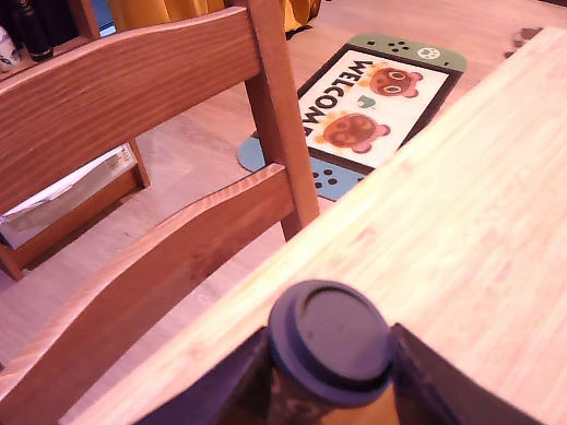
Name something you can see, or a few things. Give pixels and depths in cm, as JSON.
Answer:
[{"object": "welcome mat", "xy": [361, 106], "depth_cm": 153.2}, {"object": "table", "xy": [524, 216], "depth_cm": 20.7}, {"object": "coffee capsule", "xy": [331, 335], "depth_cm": 11.9}]

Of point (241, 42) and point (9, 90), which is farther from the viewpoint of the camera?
point (241, 42)

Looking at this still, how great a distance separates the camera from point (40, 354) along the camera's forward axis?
0.31 meters

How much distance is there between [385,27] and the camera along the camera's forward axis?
6.267 ft

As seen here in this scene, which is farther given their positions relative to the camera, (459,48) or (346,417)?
(459,48)

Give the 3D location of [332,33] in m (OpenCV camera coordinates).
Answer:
(0.188, -0.679, 1.895)

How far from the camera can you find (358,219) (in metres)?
0.21

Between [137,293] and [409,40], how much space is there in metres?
1.71

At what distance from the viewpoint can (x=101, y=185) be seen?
1.22 m

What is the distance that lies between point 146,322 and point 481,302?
27.5 cm

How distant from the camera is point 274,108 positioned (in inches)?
15.53

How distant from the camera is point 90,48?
28.7cm

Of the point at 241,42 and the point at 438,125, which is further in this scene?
the point at 241,42

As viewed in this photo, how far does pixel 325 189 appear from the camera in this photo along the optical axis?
4.179 ft

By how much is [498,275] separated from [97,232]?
3.814 feet

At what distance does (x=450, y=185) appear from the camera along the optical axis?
22.5cm

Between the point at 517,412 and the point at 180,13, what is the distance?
1.76 m

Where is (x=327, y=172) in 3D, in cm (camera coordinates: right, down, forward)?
(11.8, -10.9, 132.2)
